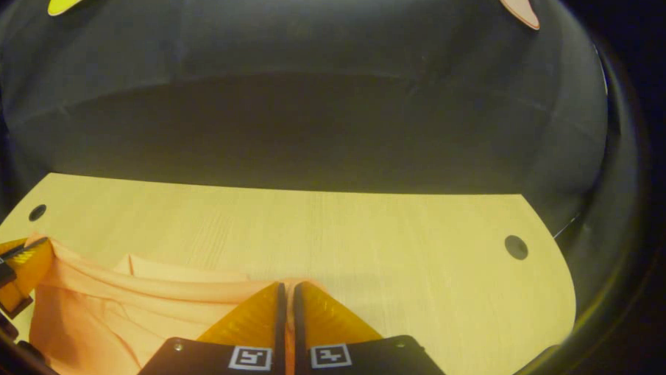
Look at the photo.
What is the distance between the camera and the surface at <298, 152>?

Roughly 11.5 in

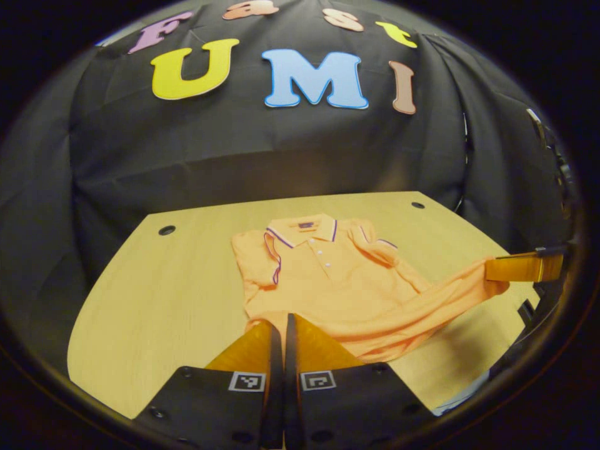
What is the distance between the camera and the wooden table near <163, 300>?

Roughly 11.2 in

